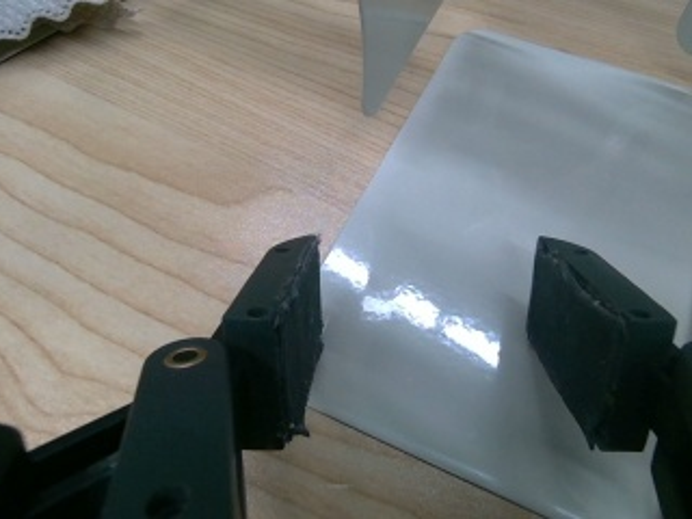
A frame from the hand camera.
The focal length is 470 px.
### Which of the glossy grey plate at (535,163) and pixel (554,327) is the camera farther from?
The glossy grey plate at (535,163).

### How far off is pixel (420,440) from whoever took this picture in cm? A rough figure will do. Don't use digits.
Ten centimetres.

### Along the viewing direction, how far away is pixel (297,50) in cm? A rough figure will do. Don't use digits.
Sixteen centimetres.

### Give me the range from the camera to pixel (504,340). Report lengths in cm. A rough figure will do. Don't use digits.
Eleven centimetres.

